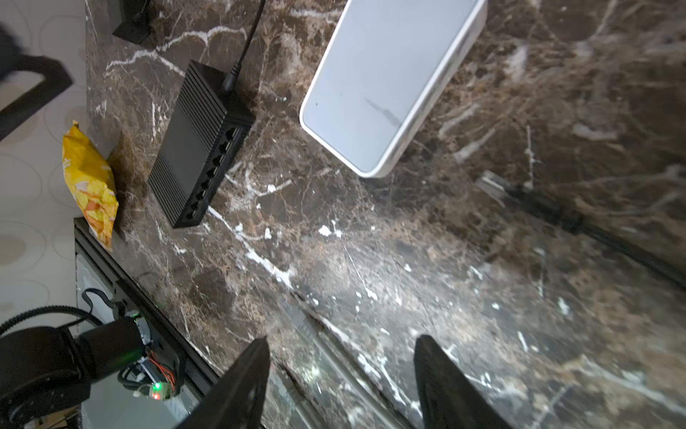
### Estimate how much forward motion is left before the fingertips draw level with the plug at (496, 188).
51 mm

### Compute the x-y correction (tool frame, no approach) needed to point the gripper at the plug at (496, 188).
79 mm to the right and 43 mm up

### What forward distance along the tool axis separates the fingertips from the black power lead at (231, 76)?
166 mm

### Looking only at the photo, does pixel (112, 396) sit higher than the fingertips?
no

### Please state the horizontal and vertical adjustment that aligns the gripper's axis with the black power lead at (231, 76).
90 mm to the left and 92 mm up

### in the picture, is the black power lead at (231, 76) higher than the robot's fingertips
yes

